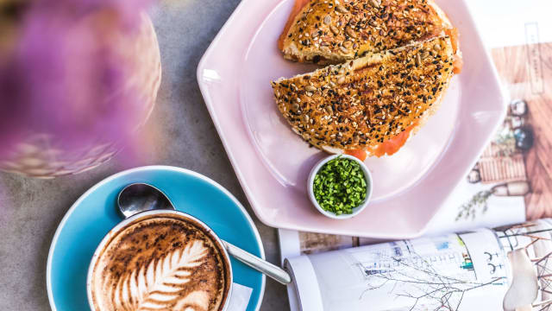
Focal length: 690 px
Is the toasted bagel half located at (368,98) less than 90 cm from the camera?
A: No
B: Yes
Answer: B
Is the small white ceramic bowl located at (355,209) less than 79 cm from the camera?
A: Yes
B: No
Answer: A
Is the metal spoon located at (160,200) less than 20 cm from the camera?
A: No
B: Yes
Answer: A
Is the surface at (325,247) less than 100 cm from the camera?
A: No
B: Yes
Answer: B
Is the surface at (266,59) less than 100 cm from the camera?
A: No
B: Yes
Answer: B
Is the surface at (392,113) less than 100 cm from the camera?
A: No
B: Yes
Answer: B
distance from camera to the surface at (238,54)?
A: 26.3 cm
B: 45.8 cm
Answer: B
